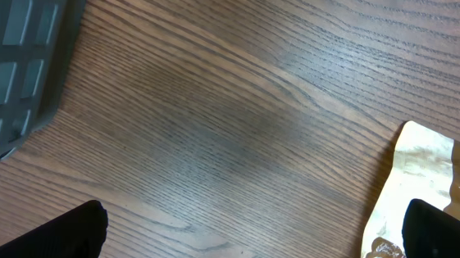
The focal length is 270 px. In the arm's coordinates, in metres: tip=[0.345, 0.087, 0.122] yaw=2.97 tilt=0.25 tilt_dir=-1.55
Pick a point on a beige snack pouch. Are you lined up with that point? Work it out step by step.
Beige snack pouch: pixel (446, 174)
Where the gripper would land: (253, 130)
Gap right in the picture: about 0.164 m
Gap up in the picture: about -0.034 m
Picture right, in the arm's axes = (cos(yaw), sin(yaw)) = (cos(2.97), sin(2.97)) = (-0.985, 0.171)
Picture up, in the arm's axes = (-sin(yaw), cos(yaw)) = (-0.171, -0.985)
Move = gap right * picture right + gap up * picture up = 0.164 * (-0.985, 0.171) + (-0.034) * (-0.171, -0.985) = (-0.156, 0.062) m
Target = tip + move = (0.345, 0.087) + (-0.156, 0.062) = (0.189, 0.149) m
Distance to move = sqrt((-0.156)^2 + 0.062^2) = 0.168 m
Lined up (within 0.02 m)? 0.168 >= 0.02, so no
